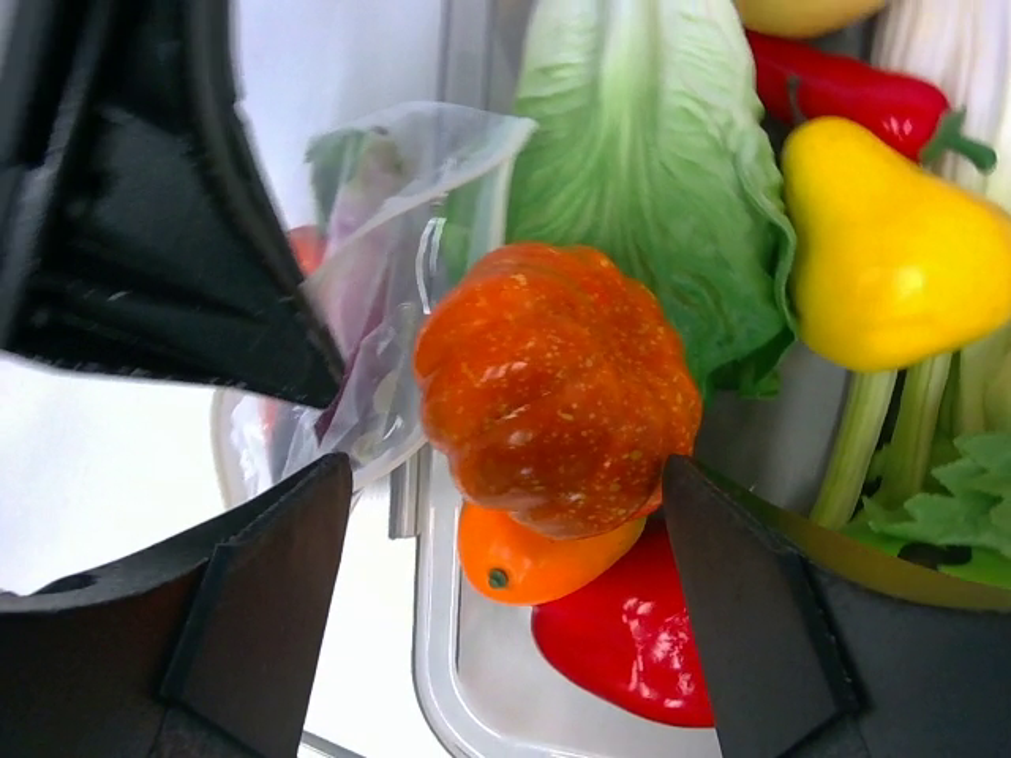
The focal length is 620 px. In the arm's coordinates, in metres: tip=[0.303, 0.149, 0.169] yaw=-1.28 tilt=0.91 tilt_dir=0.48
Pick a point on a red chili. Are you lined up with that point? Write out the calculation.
Red chili: at (806, 82)
Where the gripper would land if lowered straight down: (504, 466)
Error right in the image: about 0.091 m
Error up in the image: about 0.132 m
Image right, in the arm's axes = (cos(yaw), sin(yaw)) = (cos(-1.28), sin(-1.28)) = (0.287, -0.958)
Image up, in the arm's axes = (-sin(yaw), cos(yaw)) = (0.958, 0.287)
Move = error right * image right + error up * image up = 0.091 * (0.287, -0.958) + 0.132 * (0.958, 0.287) = (0.153, -0.049) m
New position = tip + move = (0.303, 0.149) + (0.153, -0.049) = (0.456, 0.100) m
Distance to move = sqrt(0.153^2 + (-0.049)^2) = 0.161 m
Lined up (within 0.02 m)? 0.161 >= 0.02, so no
